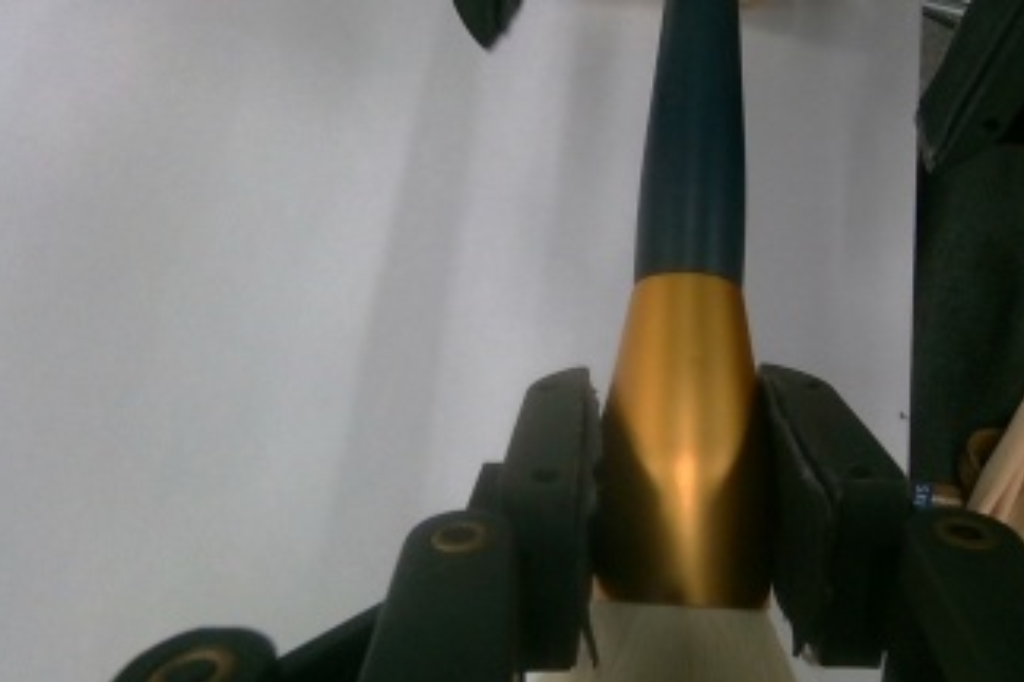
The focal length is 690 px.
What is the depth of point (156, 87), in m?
0.193
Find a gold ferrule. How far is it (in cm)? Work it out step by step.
Pixel: (680, 521)
Opposite edges: (681, 274), (681, 604)
Apparent span = 604 - 274 = 330 px
Physical span ~ 3.9 cm
Depth = focal length * physical span / apparent span = 690 * 3.9 / 330 = 8.2 cm
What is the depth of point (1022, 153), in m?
0.323
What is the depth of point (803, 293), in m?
0.211
